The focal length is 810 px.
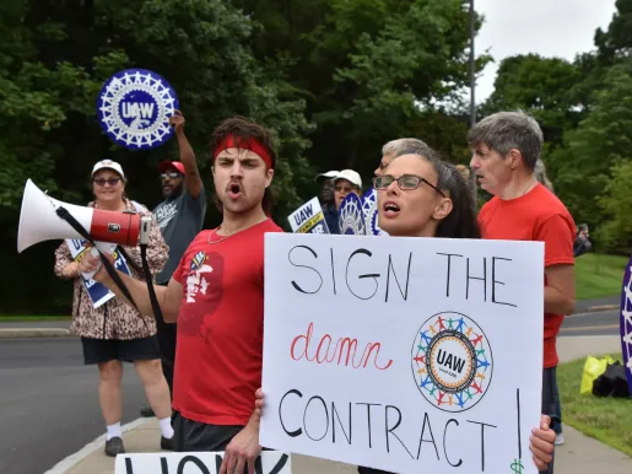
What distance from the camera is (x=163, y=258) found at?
4894 millimetres

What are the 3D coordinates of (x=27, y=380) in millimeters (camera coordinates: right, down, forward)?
(-3109, 1541, 8787)

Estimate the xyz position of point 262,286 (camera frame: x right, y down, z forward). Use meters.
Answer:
(-0.18, 0.16, 2.69)

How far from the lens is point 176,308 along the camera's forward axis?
9.77 feet

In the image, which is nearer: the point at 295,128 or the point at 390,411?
the point at 390,411

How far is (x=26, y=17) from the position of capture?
67.2 feet

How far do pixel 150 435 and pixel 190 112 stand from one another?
1368 centimetres

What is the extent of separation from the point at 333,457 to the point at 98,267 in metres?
1.05

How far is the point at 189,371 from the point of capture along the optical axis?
2758 mm

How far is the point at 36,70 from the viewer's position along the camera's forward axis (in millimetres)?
17656

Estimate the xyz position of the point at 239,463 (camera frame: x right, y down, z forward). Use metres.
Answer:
(-0.24, 0.70, 2.52)

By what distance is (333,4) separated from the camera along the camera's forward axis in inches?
1085

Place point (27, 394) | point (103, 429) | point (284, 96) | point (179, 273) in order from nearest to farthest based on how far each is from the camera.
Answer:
point (179, 273) < point (103, 429) < point (27, 394) < point (284, 96)

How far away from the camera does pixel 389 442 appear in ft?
7.43

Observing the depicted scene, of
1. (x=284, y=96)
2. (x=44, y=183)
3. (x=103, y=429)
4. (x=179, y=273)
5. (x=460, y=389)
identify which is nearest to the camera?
(x=460, y=389)

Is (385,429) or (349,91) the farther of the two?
(349,91)

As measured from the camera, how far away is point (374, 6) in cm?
2737

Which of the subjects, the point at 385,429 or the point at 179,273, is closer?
the point at 385,429

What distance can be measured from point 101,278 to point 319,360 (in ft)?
2.90

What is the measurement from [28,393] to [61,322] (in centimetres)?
858

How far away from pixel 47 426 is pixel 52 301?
14.9m

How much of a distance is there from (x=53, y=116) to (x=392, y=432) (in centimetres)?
1584

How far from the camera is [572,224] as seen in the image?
121 inches
